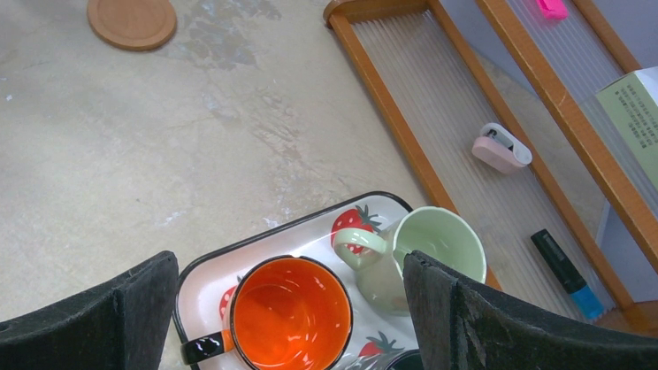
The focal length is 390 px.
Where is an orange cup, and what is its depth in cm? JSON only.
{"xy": [288, 310], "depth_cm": 34.0}
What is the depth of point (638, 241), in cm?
29.7
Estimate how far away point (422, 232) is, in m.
0.343
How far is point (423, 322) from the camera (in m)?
0.128
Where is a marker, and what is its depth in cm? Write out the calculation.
Position in the image: (564, 270)
Opposite edges: (537, 233), (597, 316)
Size in pixels = sqrt((597 - 537)^2 + (316 - 233)^2) = 102 px
Actual size: about 10.7 cm
Distance = focal length * actual size / size in pixels = 390 * 10.7 / 102 = 40.9 cm
